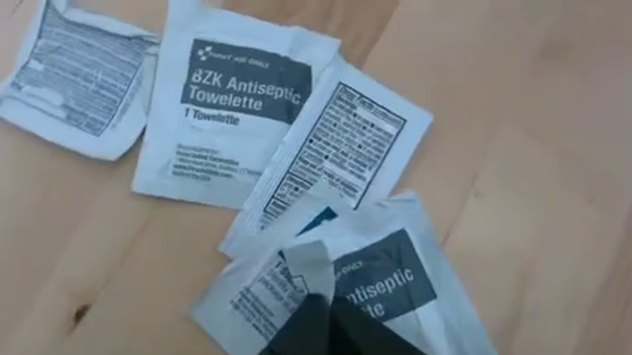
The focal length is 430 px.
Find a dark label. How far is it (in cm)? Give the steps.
Position in the image: (243, 79)
Opposite edges: (189, 70), (308, 93)
Size in the image = √((308 − 189)² + (93 − 70)²) = 121 px
Real size ≈ 3.5 cm
Distance = focal length × real size / size in the image = 430 × 3.5 / 121 = 12.4 cm
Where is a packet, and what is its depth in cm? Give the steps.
Position in the image: (73, 94)
Opposite edges: (19, 53), (147, 106)
Size in the image = √((147 − 19)² + (106 − 53)²) = 139 px
Real size ≈ 4.1 cm
Distance = focal length × real size / size in the image = 430 × 4.1 / 139 = 12.7 cm
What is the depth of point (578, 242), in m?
0.117
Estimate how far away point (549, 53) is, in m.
0.127
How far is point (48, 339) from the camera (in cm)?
10.9
